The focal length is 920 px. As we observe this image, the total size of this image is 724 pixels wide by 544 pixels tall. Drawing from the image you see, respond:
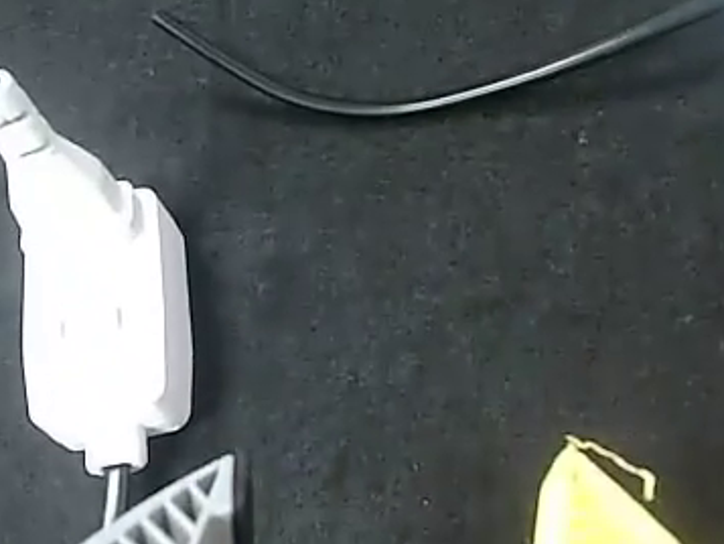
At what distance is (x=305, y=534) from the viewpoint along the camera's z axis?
16.6 cm

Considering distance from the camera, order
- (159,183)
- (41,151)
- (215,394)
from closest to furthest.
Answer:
(41,151)
(215,394)
(159,183)

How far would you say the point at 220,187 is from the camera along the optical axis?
0.203 meters

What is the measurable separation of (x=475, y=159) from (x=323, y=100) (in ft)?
0.121

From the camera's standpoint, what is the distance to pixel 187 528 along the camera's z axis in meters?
0.104

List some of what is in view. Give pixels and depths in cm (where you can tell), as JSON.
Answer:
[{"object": "white oblong outlet socket", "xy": [104, 323], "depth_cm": 16.9}, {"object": "thin black cable", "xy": [473, 94]}]

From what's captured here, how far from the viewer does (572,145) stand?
193 millimetres

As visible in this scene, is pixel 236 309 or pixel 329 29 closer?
pixel 236 309

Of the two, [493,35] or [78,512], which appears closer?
[78,512]

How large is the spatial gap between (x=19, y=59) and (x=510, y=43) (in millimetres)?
120

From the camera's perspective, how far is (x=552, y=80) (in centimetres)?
20.1

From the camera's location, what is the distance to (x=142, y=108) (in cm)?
21.6

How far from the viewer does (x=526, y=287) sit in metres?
0.181

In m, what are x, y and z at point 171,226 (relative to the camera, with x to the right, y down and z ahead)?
(-0.039, -0.009, 0.188)

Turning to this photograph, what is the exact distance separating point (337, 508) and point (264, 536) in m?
0.014

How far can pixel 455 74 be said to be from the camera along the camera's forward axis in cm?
20.6

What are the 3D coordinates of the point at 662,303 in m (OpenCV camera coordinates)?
(0.055, 0.006, 0.175)

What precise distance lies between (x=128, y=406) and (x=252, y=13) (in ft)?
0.347
